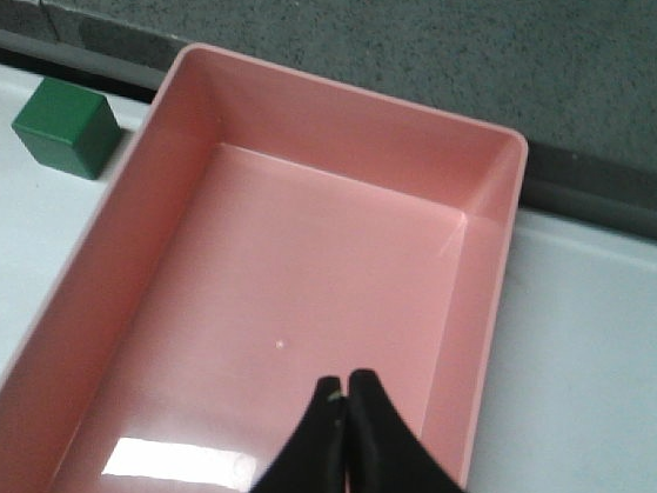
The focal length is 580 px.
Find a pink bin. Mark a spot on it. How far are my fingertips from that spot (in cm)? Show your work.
Where the fingertips would meet: pixel (357, 419), depth ≈ 11.7 cm
Pink bin: pixel (488, 286), depth ≈ 35.6 cm
Forward = object depth − fingertip depth = 35.6 − 11.7 = 23.9 cm
Right of the fingertips ≈ 8.6 cm
Down from the fingertips ≈ -1.6 cm
Distance = √(forward² + right² + down²) = √(23.9² + 8.6² + (-1.6)²) = 25.5 cm
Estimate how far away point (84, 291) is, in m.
0.337
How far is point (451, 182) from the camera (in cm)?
44.6
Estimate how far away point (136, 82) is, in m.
0.463
